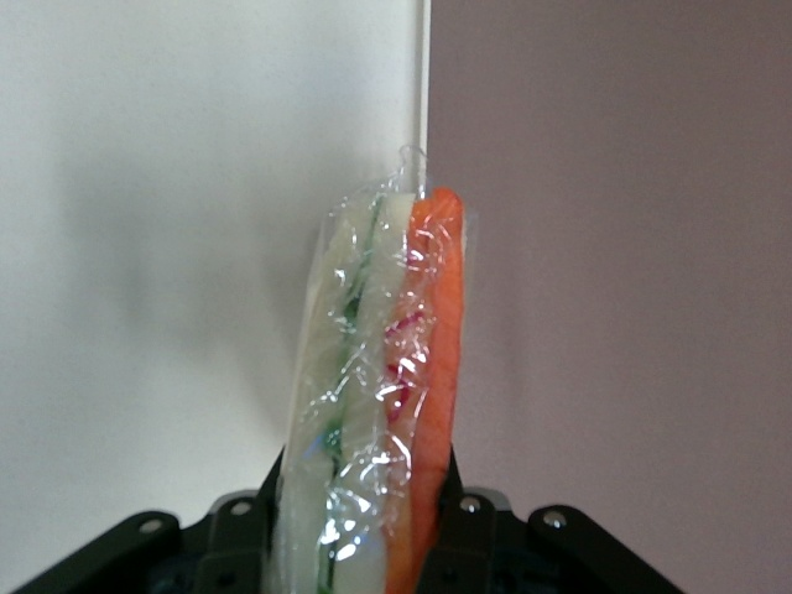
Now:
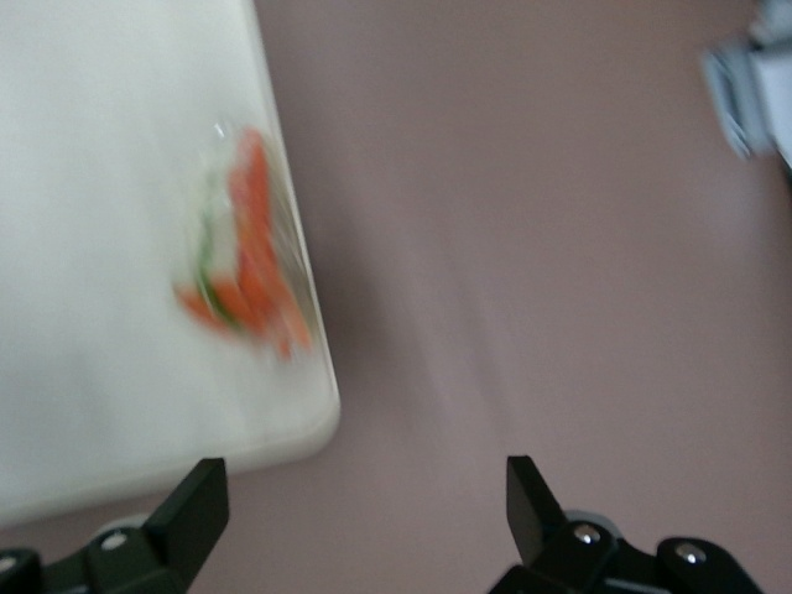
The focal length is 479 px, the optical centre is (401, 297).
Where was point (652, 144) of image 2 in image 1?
out of view
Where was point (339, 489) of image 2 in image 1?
out of view
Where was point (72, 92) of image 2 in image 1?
[137, 72]
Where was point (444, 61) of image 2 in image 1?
[653, 168]
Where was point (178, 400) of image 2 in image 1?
hidden
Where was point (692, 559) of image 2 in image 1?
on the gripper
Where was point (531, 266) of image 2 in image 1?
[688, 461]
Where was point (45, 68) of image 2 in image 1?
[105, 28]
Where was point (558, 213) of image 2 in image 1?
[738, 400]
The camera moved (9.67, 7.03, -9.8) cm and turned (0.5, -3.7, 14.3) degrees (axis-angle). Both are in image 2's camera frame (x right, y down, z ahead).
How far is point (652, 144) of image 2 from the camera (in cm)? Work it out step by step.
In image 1: out of view, so can't triangulate
Depth: about 35.1 cm
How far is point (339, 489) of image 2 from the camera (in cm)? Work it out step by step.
In image 1: out of view, so can't triangulate
Depth: about 33.5 cm
